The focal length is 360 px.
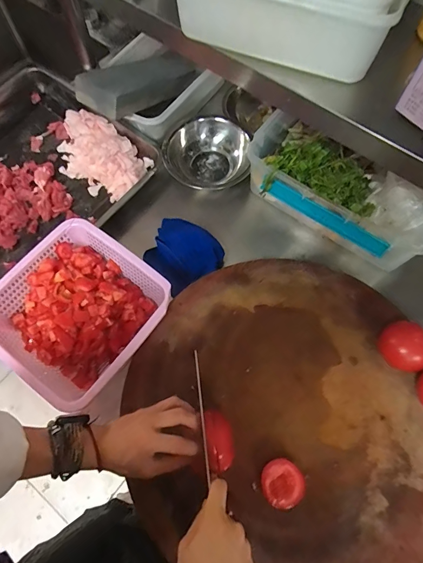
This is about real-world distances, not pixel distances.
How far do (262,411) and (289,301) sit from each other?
0.178 metres

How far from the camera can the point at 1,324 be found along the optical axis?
0.607 meters

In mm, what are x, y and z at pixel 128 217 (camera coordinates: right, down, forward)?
(-173, -134, 740)

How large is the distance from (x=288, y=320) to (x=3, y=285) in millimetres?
469

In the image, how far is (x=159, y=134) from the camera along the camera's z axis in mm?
773

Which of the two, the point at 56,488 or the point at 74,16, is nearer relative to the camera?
the point at 74,16

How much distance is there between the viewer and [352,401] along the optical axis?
527mm

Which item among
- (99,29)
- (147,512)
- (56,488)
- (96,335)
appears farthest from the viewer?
(56,488)

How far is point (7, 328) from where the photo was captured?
61.8 centimetres

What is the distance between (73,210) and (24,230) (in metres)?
0.105

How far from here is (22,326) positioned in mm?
616

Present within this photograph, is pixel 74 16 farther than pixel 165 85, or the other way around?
pixel 165 85

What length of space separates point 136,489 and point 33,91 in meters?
0.845

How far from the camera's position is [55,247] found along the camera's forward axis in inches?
24.55

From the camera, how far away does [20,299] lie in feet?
2.018

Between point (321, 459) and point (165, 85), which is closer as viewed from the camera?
point (321, 459)

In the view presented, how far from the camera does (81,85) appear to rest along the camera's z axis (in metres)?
0.698

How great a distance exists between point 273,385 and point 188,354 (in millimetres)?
138

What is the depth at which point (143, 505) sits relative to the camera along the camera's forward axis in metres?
0.469

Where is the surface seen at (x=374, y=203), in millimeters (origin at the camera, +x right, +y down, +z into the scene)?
(294, -140, 643)

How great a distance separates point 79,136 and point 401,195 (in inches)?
25.65

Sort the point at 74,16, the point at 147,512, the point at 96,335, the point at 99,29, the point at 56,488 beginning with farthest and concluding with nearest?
1. the point at 56,488
2. the point at 99,29
3. the point at 74,16
4. the point at 96,335
5. the point at 147,512

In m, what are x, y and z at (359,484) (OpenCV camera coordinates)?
(0.202, 0.277, 0.485)
